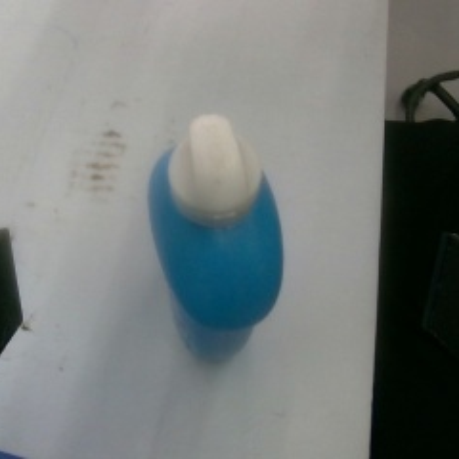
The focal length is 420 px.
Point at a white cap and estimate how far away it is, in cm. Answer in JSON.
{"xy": [215, 169], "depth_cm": 13.7}
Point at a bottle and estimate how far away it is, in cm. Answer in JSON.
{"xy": [211, 203], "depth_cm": 14.1}
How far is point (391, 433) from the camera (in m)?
0.36
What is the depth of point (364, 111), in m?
0.38
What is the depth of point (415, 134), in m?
0.45
